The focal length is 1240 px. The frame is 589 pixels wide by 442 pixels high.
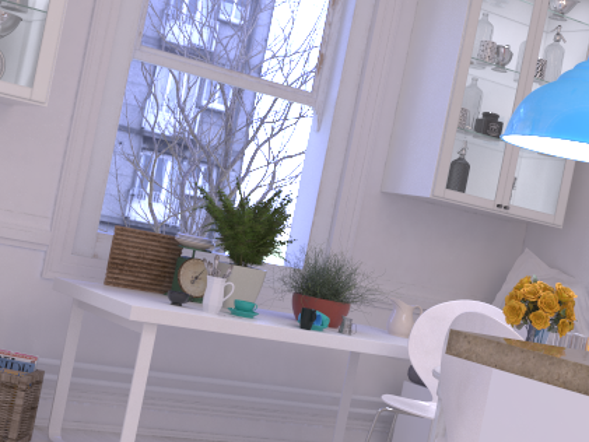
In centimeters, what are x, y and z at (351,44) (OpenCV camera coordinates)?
(27, -81, 573)

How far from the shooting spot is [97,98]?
509cm

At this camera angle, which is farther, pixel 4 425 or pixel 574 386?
pixel 4 425

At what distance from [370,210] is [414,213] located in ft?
0.86

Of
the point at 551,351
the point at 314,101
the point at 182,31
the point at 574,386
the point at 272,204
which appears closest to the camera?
the point at 574,386

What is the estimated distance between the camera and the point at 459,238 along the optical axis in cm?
612

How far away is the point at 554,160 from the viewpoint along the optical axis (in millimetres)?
5864

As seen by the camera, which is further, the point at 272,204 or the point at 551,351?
the point at 272,204

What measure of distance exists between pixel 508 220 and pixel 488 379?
2.98m

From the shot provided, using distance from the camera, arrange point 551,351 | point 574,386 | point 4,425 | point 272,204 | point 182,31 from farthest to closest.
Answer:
point 182,31, point 272,204, point 4,425, point 551,351, point 574,386

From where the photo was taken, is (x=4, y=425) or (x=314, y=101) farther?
(x=314, y=101)

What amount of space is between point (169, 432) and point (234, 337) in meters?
0.51

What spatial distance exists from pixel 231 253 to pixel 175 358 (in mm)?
736

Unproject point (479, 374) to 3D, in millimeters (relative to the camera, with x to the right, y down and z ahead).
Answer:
(498, 413, 3316)

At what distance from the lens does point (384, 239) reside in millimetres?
5882

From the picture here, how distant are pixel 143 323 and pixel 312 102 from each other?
1887mm

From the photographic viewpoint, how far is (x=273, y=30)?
5.64 m

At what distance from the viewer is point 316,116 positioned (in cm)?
579

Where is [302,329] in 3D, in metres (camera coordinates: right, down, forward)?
(0.03, 0.40, 4.54)

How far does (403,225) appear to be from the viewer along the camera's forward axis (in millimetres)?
5934

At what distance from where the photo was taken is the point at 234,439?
547 centimetres

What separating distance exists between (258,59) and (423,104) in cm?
78

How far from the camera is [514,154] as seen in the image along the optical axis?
5.73 meters
